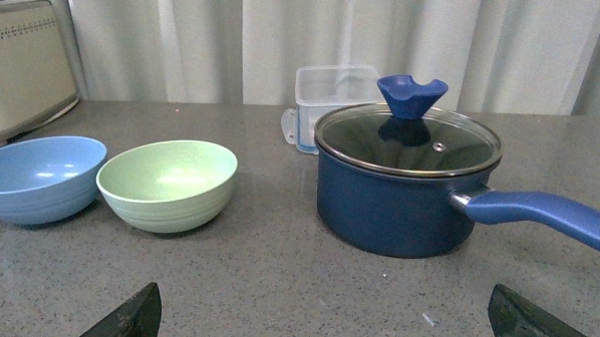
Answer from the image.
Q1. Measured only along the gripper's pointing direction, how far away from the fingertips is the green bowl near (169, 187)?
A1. 32.2 centimetres.

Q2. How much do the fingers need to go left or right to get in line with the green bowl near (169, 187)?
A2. Left by 13.9 centimetres.

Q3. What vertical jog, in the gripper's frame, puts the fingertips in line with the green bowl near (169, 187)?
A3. Down by 13.8 centimetres.

